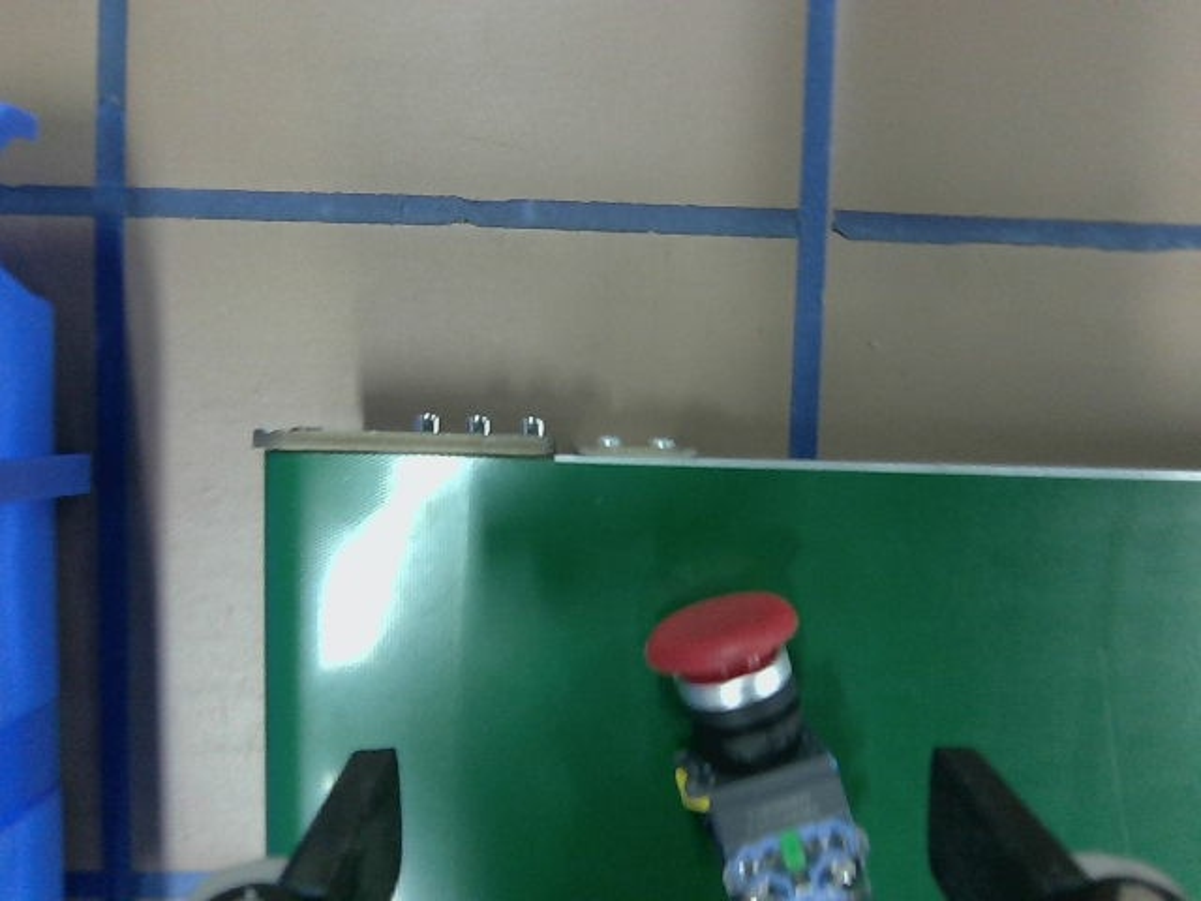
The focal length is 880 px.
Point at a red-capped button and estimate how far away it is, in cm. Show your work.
Position in the image: (727, 637)
Opposite edges: (649, 658), (797, 618)
Span in the image = sqrt((797 - 649)^2 + (658 - 618)^2) = 153 px
True span ≈ 4.4 cm
Distance = focal length * true span / span in the image = 880 * 4.4 / 153 = 25.3 cm
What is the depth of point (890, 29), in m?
0.309
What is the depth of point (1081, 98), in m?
0.313
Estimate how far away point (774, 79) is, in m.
0.309
